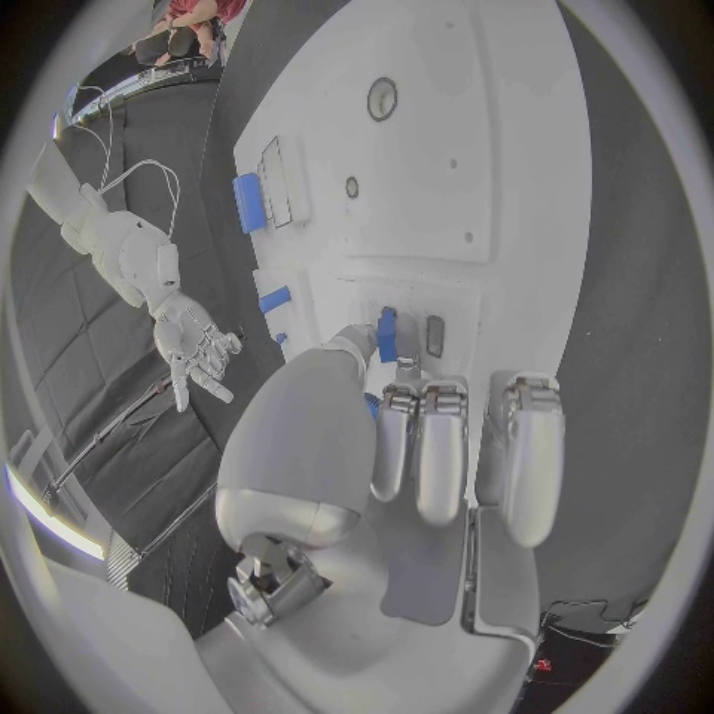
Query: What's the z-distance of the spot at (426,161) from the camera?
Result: 8.5 centimetres
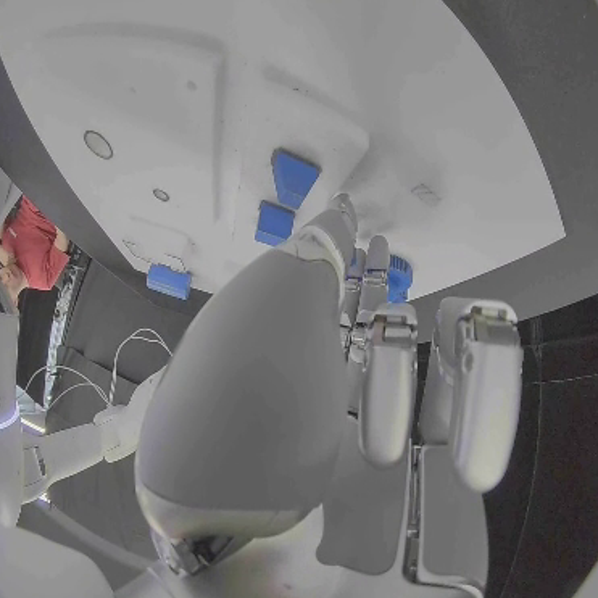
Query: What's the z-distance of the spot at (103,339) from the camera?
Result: 103.8 centimetres
